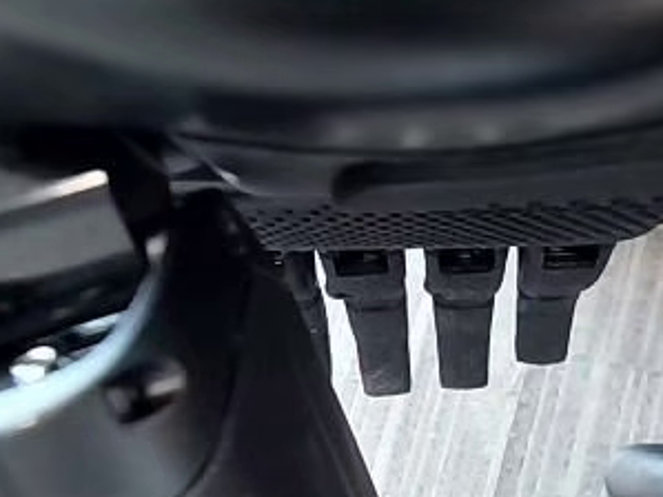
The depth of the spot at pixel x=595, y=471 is 55 cm.
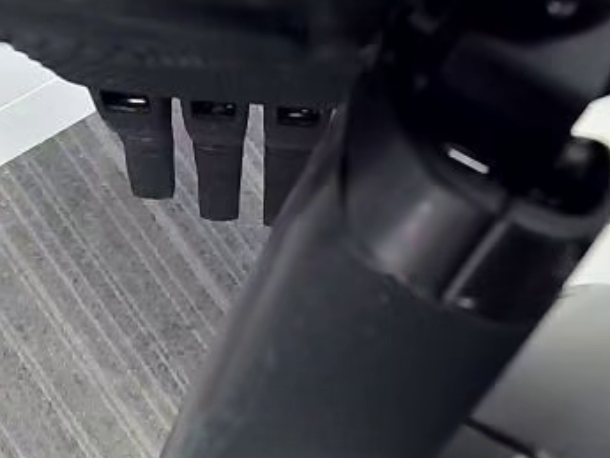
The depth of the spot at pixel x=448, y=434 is 6 cm.
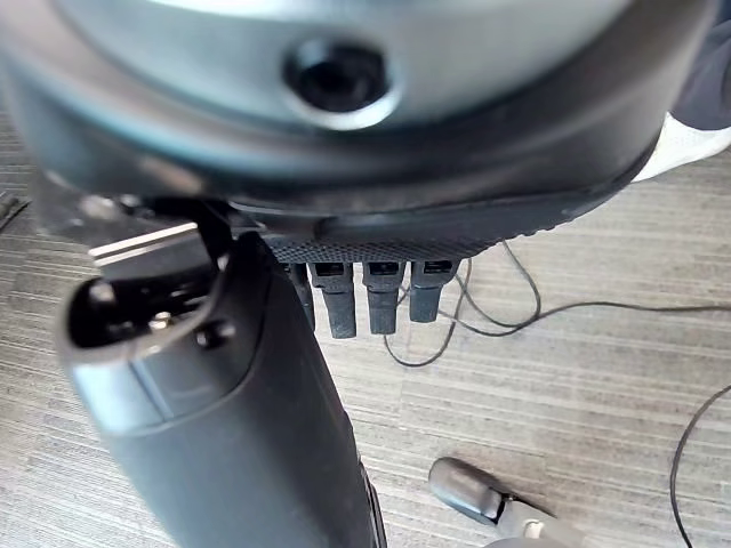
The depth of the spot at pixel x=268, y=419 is 6 cm.
